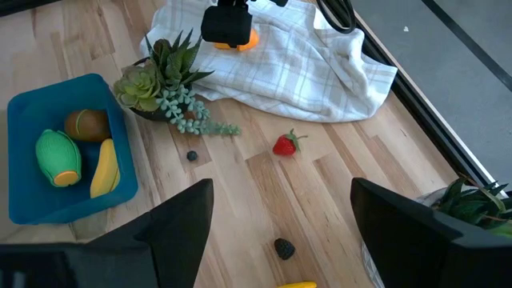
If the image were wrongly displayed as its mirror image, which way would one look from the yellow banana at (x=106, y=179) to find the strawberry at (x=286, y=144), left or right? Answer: left
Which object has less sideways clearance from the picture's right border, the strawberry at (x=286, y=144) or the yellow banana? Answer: the strawberry
